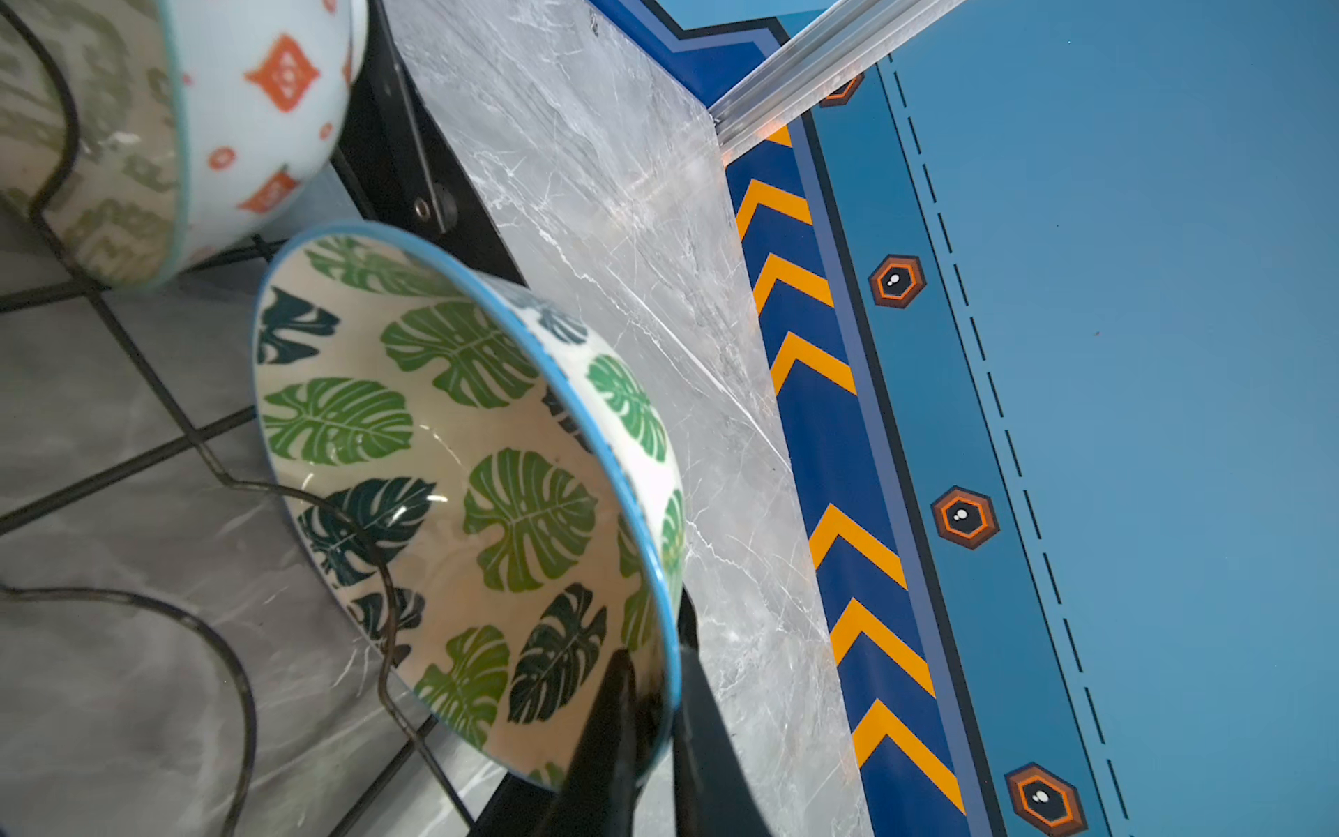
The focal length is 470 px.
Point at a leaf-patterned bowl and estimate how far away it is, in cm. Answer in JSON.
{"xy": [448, 405], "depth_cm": 13.1}
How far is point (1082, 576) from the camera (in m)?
0.342
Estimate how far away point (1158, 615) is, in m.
0.318
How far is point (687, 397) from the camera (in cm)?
31.3
